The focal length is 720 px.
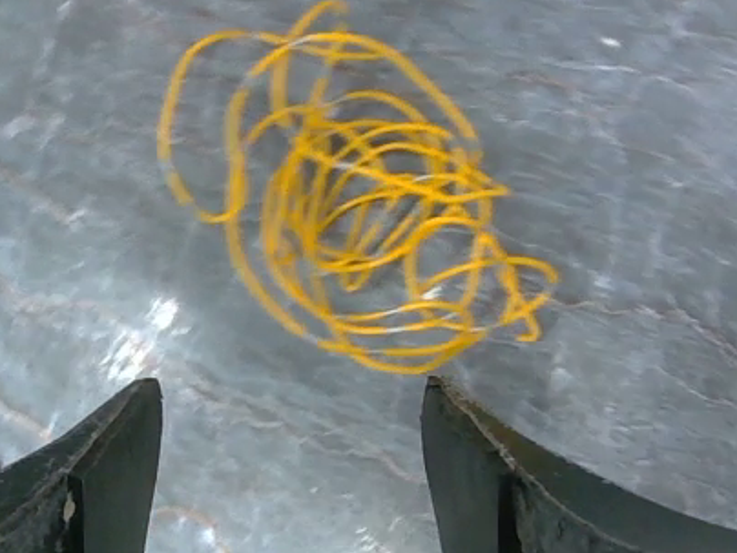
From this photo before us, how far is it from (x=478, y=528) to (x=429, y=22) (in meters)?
0.13

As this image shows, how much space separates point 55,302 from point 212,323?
4.8 centimetres

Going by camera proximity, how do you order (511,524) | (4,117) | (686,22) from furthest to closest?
1. (4,117)
2. (686,22)
3. (511,524)

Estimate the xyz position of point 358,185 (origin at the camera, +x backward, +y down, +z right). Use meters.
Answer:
(-0.186, -0.023, -0.003)

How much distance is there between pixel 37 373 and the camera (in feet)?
0.66

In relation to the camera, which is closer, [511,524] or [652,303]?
[511,524]

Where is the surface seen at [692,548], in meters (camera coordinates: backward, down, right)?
(-0.067, 0.025, 0.030)

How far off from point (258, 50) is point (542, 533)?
14.8 cm

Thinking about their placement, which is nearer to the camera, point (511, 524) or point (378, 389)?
point (511, 524)

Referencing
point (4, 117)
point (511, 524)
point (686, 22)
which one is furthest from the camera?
point (4, 117)

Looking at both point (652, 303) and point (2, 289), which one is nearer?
point (652, 303)

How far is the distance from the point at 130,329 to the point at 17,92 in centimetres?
7.5

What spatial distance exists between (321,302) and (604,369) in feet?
0.24

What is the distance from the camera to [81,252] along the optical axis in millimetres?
196

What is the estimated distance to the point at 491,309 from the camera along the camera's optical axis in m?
0.18

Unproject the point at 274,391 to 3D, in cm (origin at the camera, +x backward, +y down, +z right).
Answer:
(-19.1, 3.1, -2.6)

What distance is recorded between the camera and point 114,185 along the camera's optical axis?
19.4 centimetres

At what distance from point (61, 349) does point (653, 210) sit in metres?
0.16

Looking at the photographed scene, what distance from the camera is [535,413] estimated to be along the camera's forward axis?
0.18m

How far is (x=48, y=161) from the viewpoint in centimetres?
19.6

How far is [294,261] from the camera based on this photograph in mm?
189

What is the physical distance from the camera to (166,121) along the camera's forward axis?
192mm

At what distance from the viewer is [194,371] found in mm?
194
